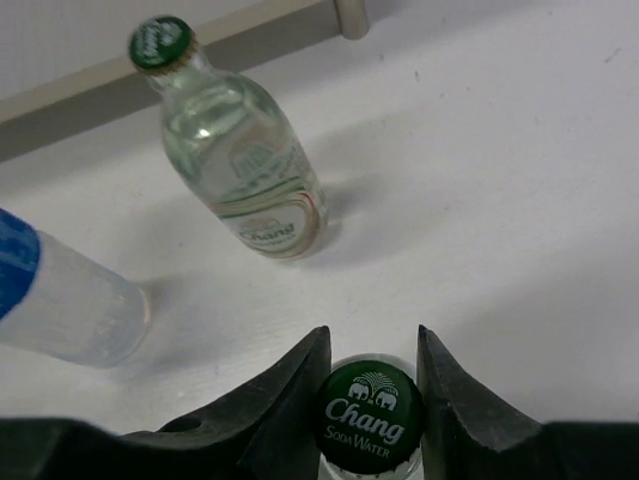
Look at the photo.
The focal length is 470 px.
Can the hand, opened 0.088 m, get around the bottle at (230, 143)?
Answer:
Yes
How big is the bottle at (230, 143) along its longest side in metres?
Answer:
Roughly 0.153 m
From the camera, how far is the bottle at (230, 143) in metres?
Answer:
Roughly 0.220 m
